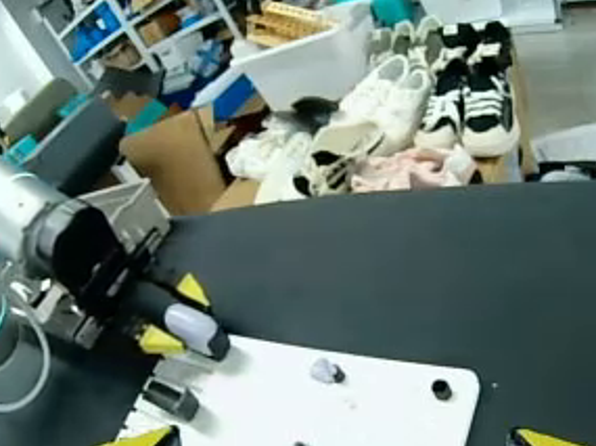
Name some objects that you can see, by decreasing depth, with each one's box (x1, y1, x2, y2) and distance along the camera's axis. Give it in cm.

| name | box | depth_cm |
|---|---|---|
| cardboard box | [138, 10, 180, 46] | 326.2 |
| cardboard box | [121, 113, 226, 216] | 159.4 |
| white sneaker | [339, 54, 410, 121] | 95.9 |
| white sneaker | [374, 69, 431, 155] | 91.9 |
| black sneaker | [414, 57, 468, 151] | 84.4 |
| black sneaker | [460, 65, 519, 159] | 77.8 |

